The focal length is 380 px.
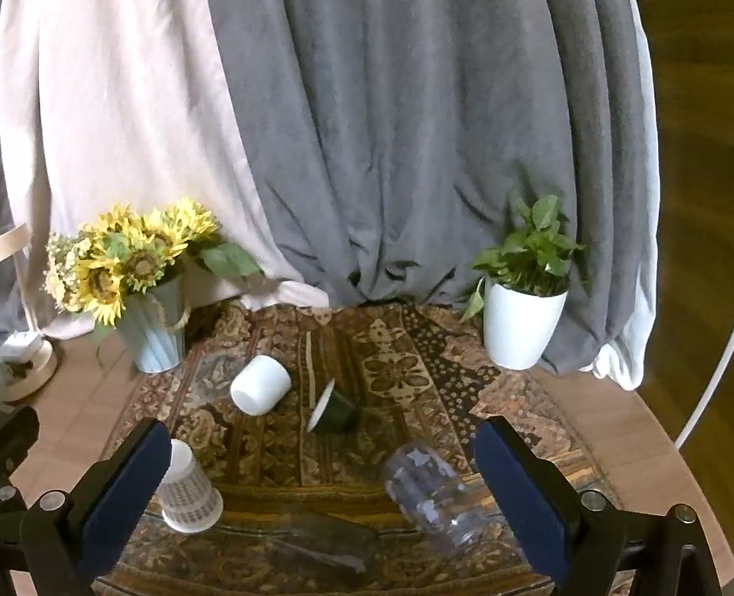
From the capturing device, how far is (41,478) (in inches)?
12.83

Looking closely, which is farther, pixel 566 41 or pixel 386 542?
pixel 566 41

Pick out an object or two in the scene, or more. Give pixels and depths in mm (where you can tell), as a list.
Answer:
- sunflower vase (155, 339): 527 mm
- dark green cup (335, 408): 447 mm
- clear plastic cup (443, 496)
- white cup (261, 384): 477 mm
- white plant pot (523, 329): 552 mm

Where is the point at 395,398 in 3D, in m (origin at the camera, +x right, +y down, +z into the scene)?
(0.044, 0.145, 0.542)

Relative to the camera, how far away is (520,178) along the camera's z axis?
558mm

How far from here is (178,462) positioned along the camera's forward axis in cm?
30.4

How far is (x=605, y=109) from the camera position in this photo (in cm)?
40.3

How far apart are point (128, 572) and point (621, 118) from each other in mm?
831

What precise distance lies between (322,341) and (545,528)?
610 millimetres

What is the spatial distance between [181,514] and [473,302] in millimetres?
482

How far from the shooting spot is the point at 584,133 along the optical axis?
448 mm

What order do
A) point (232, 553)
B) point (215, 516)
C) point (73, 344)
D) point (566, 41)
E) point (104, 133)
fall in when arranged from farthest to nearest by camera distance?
point (73, 344), point (104, 133), point (566, 41), point (215, 516), point (232, 553)

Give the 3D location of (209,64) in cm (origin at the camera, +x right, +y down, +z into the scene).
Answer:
(-25.1, -40.1, 51.5)

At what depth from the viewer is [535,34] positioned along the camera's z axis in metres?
0.410

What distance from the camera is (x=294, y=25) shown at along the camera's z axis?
0.449m

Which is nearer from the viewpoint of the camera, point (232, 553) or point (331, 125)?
point (232, 553)

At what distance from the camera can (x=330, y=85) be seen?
49.1 centimetres

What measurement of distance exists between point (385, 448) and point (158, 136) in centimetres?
58.6
